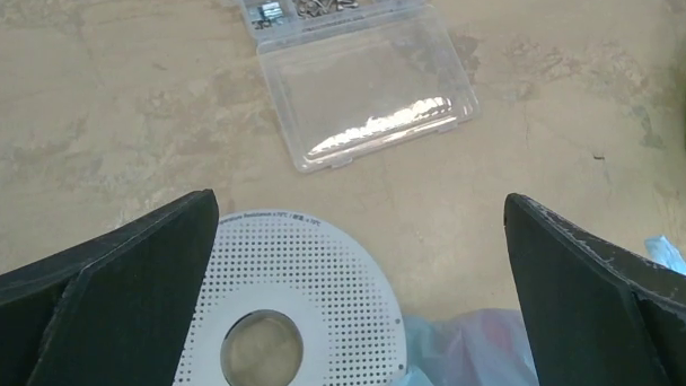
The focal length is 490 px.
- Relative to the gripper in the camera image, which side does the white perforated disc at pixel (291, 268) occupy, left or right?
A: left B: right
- A
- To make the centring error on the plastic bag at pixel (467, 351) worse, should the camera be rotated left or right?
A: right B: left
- B
